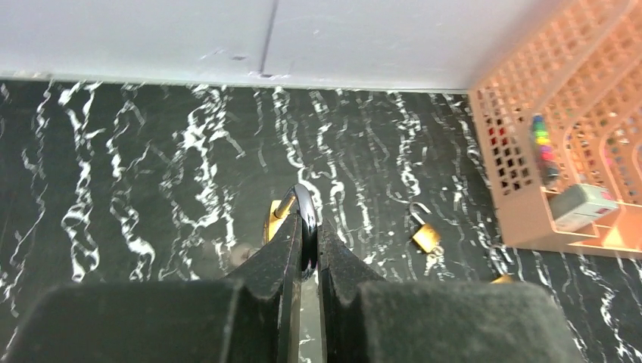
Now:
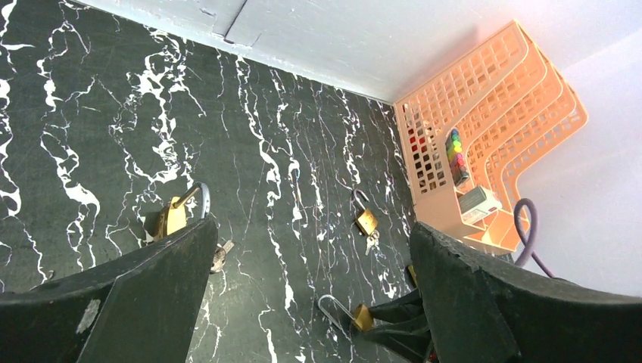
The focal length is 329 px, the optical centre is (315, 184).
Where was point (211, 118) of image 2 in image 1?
[249, 156]
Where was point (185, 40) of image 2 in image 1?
[224, 87]
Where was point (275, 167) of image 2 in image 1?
[316, 193]
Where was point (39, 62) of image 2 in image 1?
[108, 142]
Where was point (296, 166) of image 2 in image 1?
[339, 188]
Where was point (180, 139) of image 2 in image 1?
[220, 183]
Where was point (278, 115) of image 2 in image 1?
[320, 138]
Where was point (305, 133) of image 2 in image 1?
[350, 151]
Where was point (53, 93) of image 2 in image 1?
[119, 165]
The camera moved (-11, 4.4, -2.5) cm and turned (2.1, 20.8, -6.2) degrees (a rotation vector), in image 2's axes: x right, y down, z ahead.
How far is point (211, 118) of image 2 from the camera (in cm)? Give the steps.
In image 1: (249, 156)
Lens distortion: small
Without the rotation = (249, 156) rotated by (-2.1, -20.8, 6.2) degrees = (113, 150)
Shift in x = 113 - 211 = -98 px
Pixels from centre = 113 - 315 = -202 px
Depth = (focal length · move right - pixels from centre · move ahead) / shift = (329 · (-11) - (-202) · (-2.5)) / (-98) = (-3619 - 505) / (-98) = -4124 / (-98) = 42.1 cm
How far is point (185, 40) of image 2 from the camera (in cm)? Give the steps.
In image 1: (224, 87)
Lens distortion: small
Without the rotation = (224, 87) rotated by (-2.1, -20.8, 6.2) degrees = (90, 65)
Shift in x = 90 - 185 = -95 px
Pixels from centre = 90 - 315 = -225 px
Depth = (focal length · move right - pixels from centre · move ahead) / shift = (329 · (-11) - (-225) · (-2.5)) / (-95) = (-3619 - 562.5) / (-95) = -4181.5 / (-95) = 44.0 cm
